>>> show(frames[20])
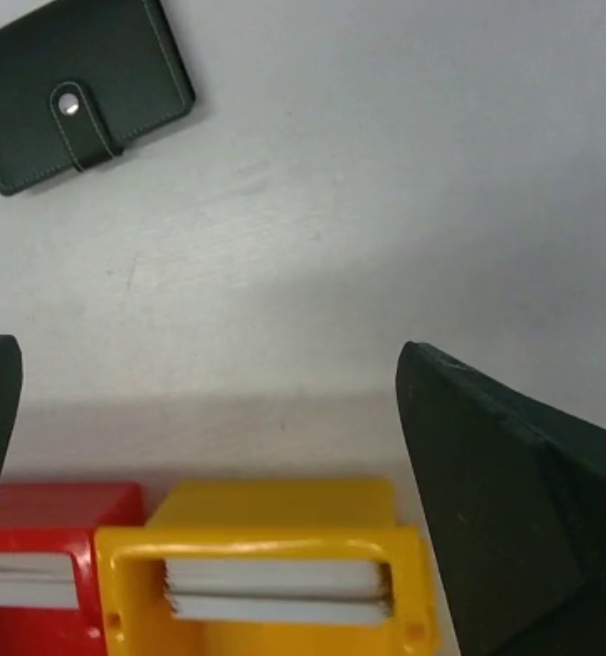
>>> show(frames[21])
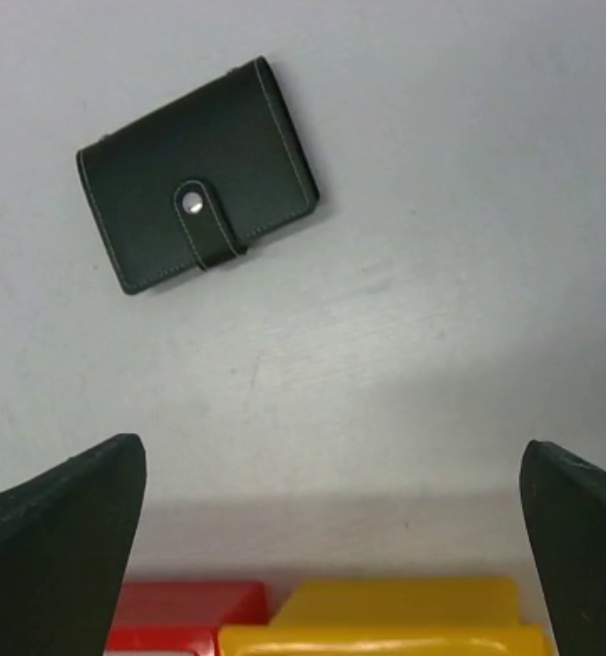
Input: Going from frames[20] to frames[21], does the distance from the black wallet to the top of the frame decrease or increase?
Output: Increase.
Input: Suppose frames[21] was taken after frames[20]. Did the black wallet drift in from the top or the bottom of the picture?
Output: The top.
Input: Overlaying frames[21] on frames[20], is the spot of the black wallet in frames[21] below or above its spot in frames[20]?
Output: Below.
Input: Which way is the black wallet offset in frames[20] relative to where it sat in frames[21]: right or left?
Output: Left.
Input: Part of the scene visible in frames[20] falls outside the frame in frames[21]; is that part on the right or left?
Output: Right.
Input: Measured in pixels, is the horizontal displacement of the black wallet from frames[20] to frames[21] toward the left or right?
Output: Right.
